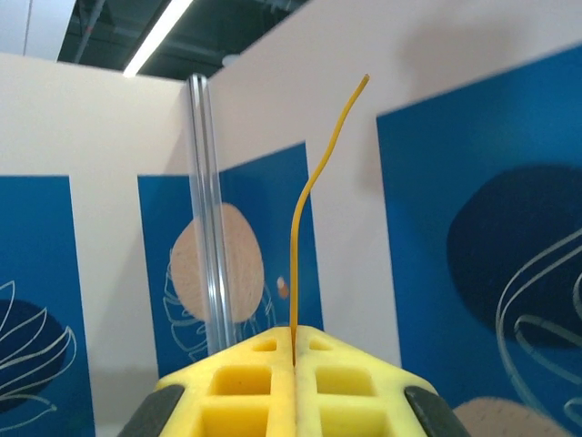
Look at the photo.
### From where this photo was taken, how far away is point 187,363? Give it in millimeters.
About 676 millimeters

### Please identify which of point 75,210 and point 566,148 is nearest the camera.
Point 566,148

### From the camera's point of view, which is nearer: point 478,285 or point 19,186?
Point 478,285

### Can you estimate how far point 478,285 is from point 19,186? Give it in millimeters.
About 630 millimeters

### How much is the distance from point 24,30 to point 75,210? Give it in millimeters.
About 2411 millimeters

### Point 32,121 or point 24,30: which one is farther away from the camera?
Point 24,30

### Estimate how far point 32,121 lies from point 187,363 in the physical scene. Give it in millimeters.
About 490 millimeters

